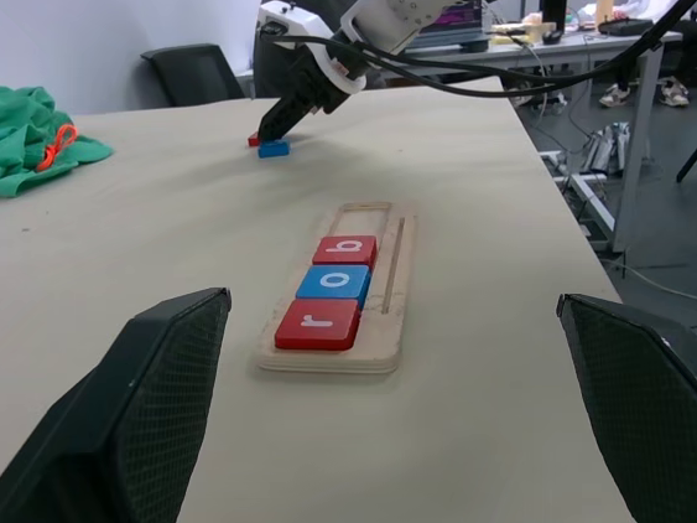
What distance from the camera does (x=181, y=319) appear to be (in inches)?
3.02

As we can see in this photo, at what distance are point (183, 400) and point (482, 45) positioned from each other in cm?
153.6

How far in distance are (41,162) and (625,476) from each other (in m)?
0.581

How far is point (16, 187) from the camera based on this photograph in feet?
1.494

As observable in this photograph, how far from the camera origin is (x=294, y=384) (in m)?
0.183

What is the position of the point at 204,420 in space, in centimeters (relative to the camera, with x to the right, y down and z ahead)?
(-2.5, 2.8, 8.4)

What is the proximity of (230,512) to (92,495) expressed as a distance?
0.067 m

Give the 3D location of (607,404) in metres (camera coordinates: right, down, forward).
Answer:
(0.044, 0.024, 0.081)

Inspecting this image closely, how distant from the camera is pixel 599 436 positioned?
0.084 m

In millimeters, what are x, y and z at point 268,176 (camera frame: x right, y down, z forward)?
(-68, -71, 415)

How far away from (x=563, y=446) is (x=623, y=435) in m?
0.059

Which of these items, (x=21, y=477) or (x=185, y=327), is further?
(x=185, y=327)

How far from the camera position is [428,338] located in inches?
7.89

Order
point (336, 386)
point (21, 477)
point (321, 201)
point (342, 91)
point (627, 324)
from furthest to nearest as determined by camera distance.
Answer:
point (342, 91), point (321, 201), point (336, 386), point (627, 324), point (21, 477)

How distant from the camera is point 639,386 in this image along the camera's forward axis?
71 mm

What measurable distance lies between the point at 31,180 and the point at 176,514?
504 mm

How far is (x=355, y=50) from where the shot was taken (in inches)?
16.50

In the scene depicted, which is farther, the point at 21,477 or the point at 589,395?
the point at 589,395

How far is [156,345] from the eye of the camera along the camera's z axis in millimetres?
69

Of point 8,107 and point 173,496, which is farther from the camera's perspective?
point 8,107

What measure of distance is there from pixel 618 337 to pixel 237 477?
100 mm

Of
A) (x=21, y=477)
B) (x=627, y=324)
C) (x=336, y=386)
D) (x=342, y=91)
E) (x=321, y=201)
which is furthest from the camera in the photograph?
(x=342, y=91)

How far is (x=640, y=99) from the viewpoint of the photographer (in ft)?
4.552
